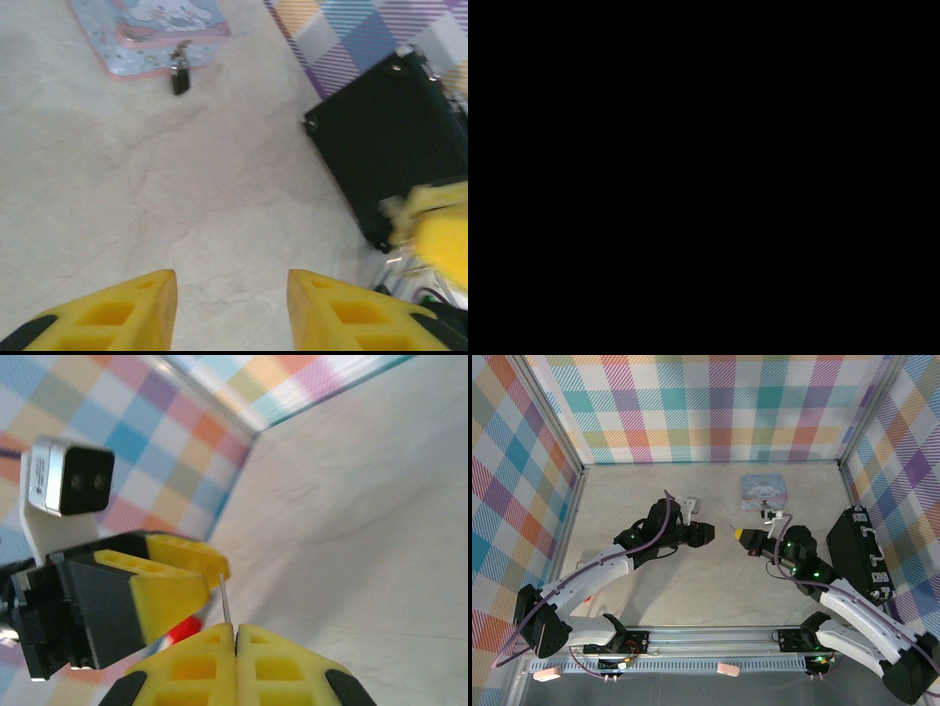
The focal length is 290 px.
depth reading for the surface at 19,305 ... 23 centimeters
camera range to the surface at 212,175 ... 39 centimeters
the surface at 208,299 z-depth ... 33 centimeters
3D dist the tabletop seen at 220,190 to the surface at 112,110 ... 17 centimeters
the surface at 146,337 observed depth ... 6 centimeters
